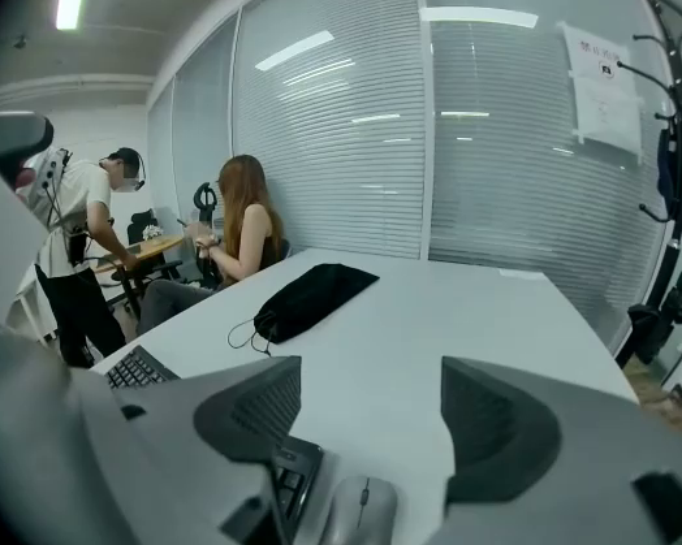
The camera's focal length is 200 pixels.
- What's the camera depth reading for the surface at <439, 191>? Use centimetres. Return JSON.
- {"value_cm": 58.2}
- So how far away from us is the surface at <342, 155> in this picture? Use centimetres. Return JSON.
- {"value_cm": 68.7}
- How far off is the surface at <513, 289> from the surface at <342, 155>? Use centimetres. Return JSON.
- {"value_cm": 74.6}
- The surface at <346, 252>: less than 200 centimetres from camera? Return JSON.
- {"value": true}
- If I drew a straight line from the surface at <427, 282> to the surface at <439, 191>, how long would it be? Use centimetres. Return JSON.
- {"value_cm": 32.5}
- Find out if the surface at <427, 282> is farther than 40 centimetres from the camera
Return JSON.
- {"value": true}
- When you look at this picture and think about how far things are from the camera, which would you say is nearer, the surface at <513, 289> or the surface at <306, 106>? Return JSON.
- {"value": "surface at <513, 289>"}
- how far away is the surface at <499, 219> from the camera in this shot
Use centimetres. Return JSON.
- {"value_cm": 51.4}
